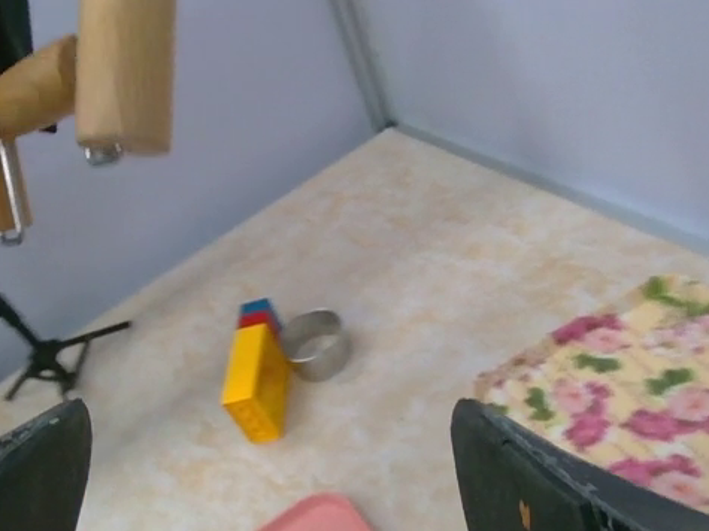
In screen terms, is the coloured block at column 255, row 382 up or down from the pale wooden cylindrical rolling pin at column 124, row 88?
down

Measured from the camera, is the pale wooden cylindrical rolling pin at column 124, row 88 farther or closer than the coloured block at column 255, row 382?
closer

Which way, right or left, should the pale wooden cylindrical rolling pin at column 124, row 88 be shifted to be centred horizontally in the image?
right

Is the coloured block at column 255, row 382 found to the left or right of the pale wooden cylindrical rolling pin at column 124, row 88 in this wrist-cam image?
right

